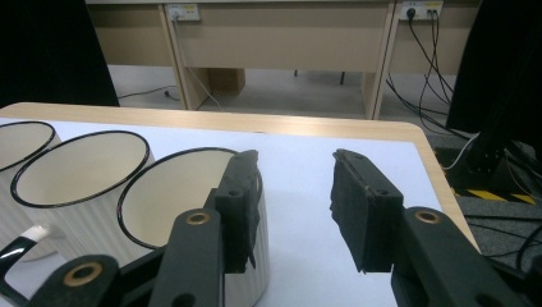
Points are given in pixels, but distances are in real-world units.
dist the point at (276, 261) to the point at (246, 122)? 11.1in.
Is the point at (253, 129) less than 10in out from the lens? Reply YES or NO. NO.
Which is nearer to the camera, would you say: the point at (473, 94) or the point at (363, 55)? The point at (473, 94).
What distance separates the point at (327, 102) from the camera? 77.8in.
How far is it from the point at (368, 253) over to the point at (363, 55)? 62.4in.
